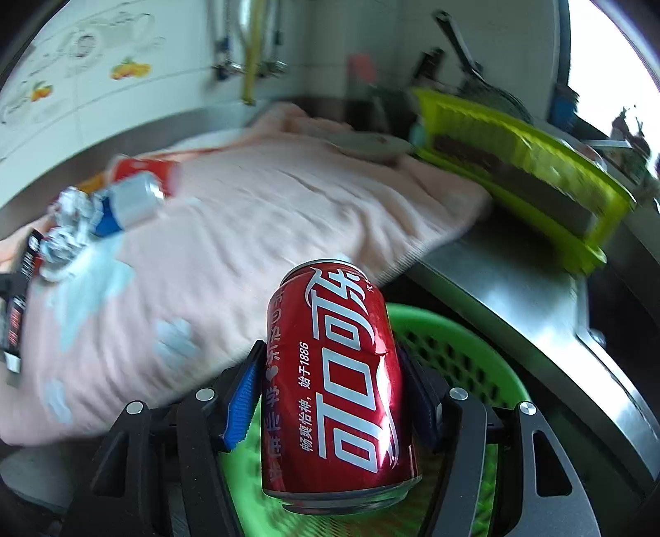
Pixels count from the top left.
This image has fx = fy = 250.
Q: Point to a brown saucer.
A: No brown saucer visible.
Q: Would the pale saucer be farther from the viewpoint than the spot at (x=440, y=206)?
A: Yes.
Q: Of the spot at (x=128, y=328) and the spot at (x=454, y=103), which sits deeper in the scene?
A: spot at (x=454, y=103)
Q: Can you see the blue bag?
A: No.
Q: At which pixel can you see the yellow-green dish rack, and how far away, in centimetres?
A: (x=515, y=161), 27.5 cm
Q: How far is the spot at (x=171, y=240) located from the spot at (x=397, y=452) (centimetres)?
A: 28.8
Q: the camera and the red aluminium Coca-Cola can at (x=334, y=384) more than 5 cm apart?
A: Yes.
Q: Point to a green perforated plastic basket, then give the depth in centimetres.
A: (x=453, y=355), 23.8 cm
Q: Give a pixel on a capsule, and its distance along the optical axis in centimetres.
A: Not found.
